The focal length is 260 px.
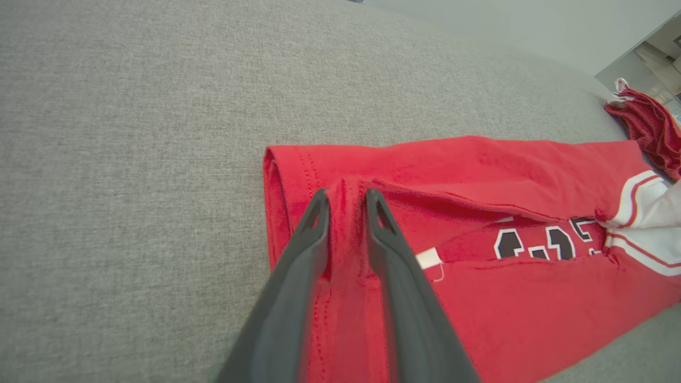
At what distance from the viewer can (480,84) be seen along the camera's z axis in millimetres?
275

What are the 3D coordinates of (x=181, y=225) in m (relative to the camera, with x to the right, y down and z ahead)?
(-0.075, 0.021, 0.121)

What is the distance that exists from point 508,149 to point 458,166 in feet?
0.180

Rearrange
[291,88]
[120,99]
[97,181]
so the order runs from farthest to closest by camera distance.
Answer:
[291,88] → [120,99] → [97,181]

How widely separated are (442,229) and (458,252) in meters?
0.020

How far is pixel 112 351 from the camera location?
0.308 ft

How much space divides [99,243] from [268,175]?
0.260 ft

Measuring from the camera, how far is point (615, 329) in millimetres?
168

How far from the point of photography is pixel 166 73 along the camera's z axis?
157 millimetres

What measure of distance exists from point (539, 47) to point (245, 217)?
1.003 metres

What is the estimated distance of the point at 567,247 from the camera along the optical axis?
0.634 feet

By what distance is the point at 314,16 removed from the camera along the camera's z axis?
0.244 metres

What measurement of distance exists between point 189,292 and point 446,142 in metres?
0.177

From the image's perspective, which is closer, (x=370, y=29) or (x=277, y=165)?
(x=277, y=165)

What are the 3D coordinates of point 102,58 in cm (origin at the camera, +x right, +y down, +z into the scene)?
(-14.4, -7.5, 14.9)

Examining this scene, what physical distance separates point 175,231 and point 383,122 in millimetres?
150

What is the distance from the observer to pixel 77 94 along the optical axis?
134mm

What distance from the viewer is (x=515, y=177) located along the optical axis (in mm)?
193

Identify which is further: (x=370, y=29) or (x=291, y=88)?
(x=370, y=29)

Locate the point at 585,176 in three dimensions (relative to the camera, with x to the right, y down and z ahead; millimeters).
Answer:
(223, -5, 226)

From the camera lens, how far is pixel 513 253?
0.173 meters

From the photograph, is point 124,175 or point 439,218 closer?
point 124,175

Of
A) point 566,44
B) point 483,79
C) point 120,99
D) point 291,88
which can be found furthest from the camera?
point 566,44
